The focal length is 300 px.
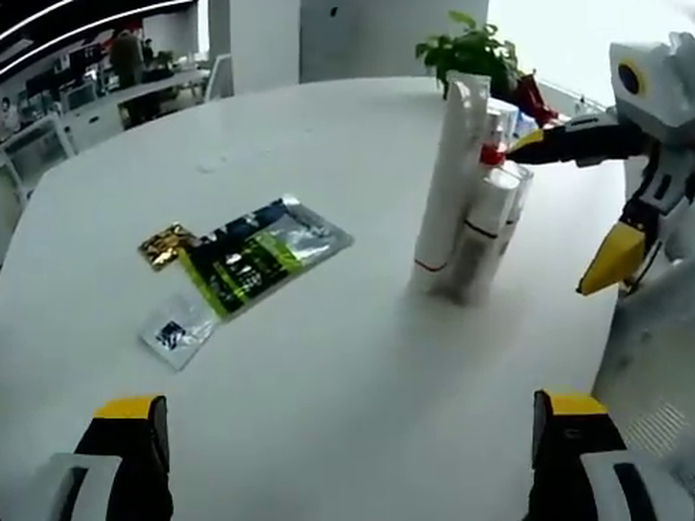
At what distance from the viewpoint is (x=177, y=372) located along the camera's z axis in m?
0.199

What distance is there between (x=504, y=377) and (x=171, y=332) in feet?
0.922

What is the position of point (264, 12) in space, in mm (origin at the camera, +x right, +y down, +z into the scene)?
(-776, -2280, 1993)

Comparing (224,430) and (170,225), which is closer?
(224,430)

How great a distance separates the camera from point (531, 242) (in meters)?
0.336

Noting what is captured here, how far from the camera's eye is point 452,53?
0.767 meters

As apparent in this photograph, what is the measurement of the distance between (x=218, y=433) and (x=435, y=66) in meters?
1.113

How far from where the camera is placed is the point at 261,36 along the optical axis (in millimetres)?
2150

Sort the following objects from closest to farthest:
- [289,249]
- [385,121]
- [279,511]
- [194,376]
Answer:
[279,511] < [194,376] < [289,249] < [385,121]

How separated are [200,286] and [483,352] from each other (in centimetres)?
26.2

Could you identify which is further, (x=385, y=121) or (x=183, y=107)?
(x=183, y=107)

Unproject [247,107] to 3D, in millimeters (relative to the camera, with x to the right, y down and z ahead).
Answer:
(-296, -449, 771)

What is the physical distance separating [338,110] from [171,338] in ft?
2.298

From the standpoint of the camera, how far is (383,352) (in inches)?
8.84

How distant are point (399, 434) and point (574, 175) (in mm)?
702

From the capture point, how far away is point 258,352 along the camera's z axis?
0.220 meters

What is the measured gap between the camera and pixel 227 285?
0.268 metres

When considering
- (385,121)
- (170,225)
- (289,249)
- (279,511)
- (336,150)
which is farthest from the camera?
(385,121)

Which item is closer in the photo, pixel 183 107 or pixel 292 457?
pixel 292 457

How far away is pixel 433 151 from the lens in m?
0.532

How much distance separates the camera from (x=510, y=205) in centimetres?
19.4

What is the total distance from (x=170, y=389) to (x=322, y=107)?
768 mm

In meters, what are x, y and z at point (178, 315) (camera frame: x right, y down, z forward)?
(-0.152, 0.049, 0.239)
